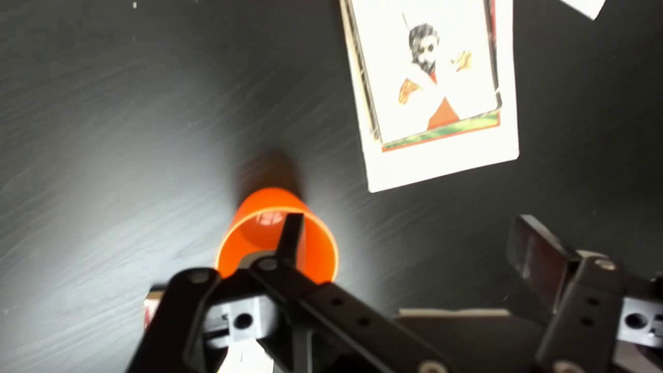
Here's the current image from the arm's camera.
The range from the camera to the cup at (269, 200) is 26.9 cm.
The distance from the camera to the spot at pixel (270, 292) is 10.3 cm.
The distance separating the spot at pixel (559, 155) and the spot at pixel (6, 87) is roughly 44.8 cm.
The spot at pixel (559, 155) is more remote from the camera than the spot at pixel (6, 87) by 10.5 cm.
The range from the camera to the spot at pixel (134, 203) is 29.4 cm.
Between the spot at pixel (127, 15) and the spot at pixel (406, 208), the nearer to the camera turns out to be the spot at pixel (127, 15).
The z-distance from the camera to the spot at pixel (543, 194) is 36.9 cm.
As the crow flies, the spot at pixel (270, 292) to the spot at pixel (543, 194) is 34.6 cm.
